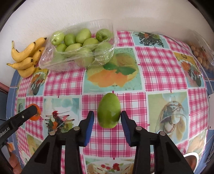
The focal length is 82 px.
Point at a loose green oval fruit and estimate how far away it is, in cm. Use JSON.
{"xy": [108, 110], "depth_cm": 11.2}
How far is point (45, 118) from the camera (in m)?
0.159
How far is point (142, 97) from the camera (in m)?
0.141
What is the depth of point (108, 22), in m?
0.166
